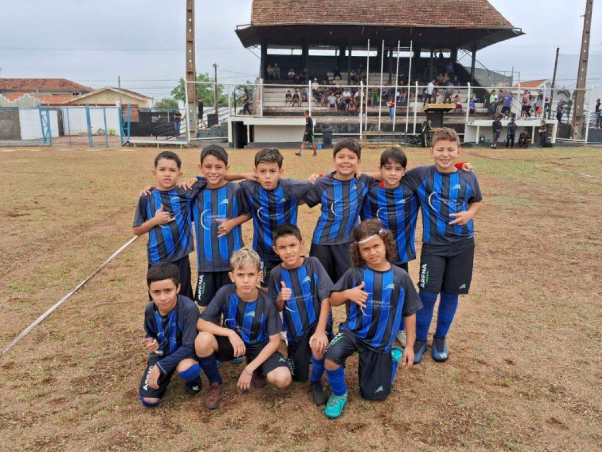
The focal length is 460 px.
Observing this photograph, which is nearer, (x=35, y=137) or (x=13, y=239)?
(x=13, y=239)

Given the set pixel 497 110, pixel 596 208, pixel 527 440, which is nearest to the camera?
pixel 527 440

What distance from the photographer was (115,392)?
3.09 meters

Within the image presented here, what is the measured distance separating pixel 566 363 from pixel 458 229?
1237 mm

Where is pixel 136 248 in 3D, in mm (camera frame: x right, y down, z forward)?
(-2246, 305, 6341)

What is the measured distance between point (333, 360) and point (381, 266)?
0.66 metres

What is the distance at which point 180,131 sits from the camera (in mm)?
29519

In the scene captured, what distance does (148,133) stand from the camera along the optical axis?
33253mm

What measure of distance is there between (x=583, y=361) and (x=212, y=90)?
8133 cm

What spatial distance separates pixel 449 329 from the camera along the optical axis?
12.8 feet

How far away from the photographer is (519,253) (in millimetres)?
5991

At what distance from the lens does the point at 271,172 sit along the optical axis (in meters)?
3.50

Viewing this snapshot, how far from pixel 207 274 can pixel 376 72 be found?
2823 cm

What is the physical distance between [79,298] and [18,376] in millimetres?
1449

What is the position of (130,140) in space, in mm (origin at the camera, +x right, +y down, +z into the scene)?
(-9302, -4668, 25307)

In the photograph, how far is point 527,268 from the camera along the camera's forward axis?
5.46m

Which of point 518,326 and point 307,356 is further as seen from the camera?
point 518,326

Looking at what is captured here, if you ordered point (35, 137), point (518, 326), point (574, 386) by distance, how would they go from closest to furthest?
point (574, 386) → point (518, 326) → point (35, 137)

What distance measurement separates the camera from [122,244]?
21.6 ft

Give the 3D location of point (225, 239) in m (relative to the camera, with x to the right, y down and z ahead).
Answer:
(-0.60, 0.11, 3.65)

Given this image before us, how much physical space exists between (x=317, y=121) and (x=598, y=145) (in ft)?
47.9

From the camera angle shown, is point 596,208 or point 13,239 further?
point 596,208

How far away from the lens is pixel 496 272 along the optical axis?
535 centimetres
